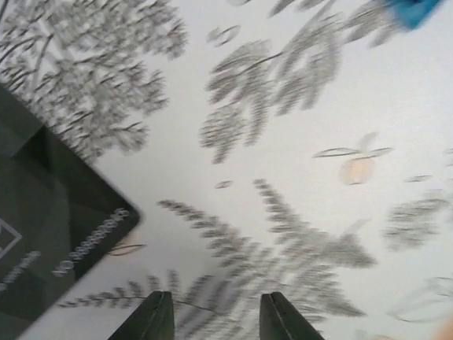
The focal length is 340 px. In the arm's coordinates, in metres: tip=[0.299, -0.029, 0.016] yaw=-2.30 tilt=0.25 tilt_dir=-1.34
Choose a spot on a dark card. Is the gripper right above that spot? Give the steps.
Dark card: pixel (3, 218)
Going straight down, the gripper lands at: (213, 291)
Error right in the image ≈ -0.056 m
Error up in the image ≈ 0.028 m
Image right, in the arm's axes = (cos(yaw), sin(yaw)) = (cos(-2.30), sin(-2.30)) = (-0.666, -0.746)
Image up, in the arm's axes = (-sin(yaw), cos(yaw)) = (0.746, -0.666)
Move = error right * image right + error up * image up = -0.056 * (-0.666, -0.746) + 0.028 * (0.746, -0.666) = (0.058, 0.023) m
Target = tip + move = (0.299, -0.029) + (0.058, 0.023) = (0.357, -0.006) m
Length of the move = sqrt(0.058^2 + 0.023^2) = 0.062 m
Lined up (within 0.02 m)? 0.062 >= 0.02, so no
